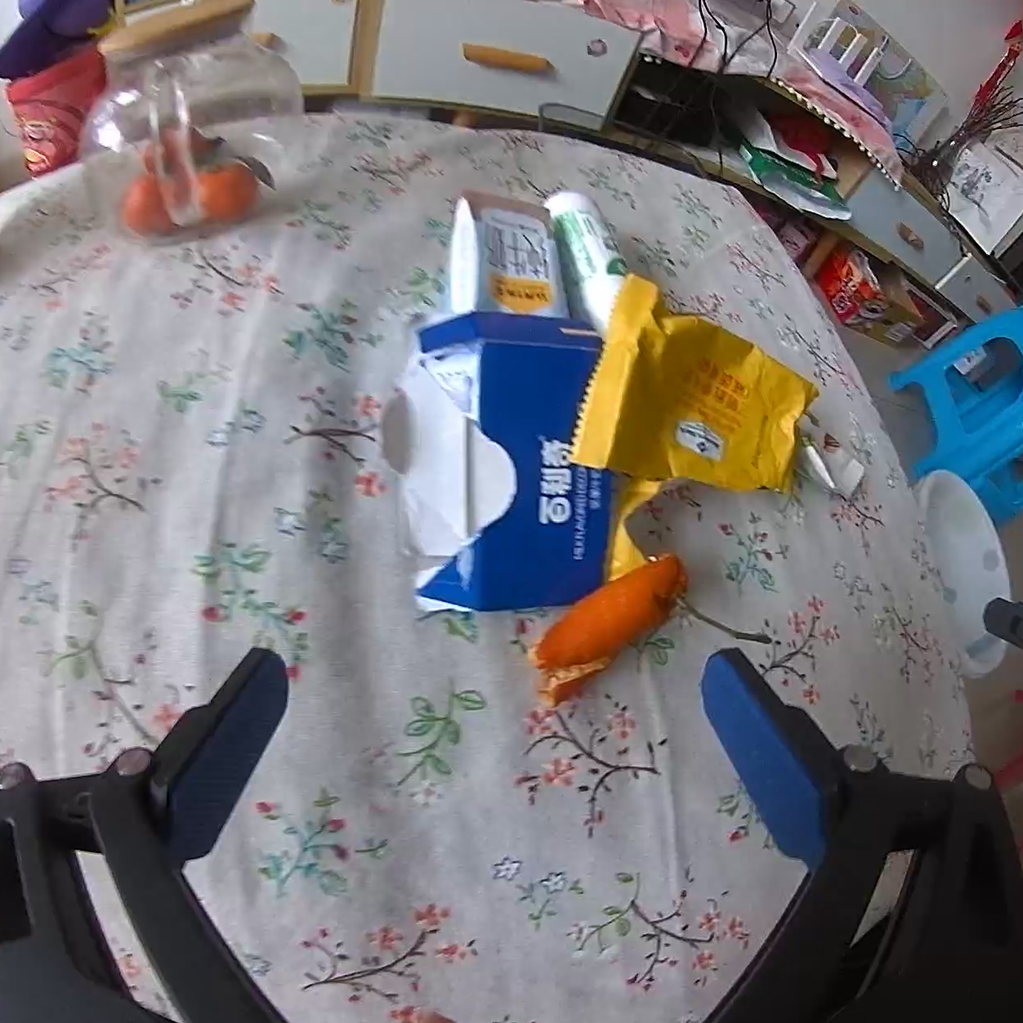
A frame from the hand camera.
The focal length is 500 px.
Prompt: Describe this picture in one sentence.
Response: A gripper with two blue-padded fingers reaches over a table with a floral cloth, where an open blue box, a yellow wrapper, a small carton, a piece of orange peel and a clear jar of orange fruit are sitting.

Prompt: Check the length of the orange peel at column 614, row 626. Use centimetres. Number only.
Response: 6.4

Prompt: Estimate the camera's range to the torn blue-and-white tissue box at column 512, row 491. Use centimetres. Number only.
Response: 16.2

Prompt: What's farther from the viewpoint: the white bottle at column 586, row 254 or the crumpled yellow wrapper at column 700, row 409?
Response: white bottle

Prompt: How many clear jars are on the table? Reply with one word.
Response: One

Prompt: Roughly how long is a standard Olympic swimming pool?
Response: About 50 metres

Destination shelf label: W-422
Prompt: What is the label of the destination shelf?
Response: The destination shelf label is W-422.

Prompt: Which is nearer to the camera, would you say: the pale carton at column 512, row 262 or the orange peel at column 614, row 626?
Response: orange peel

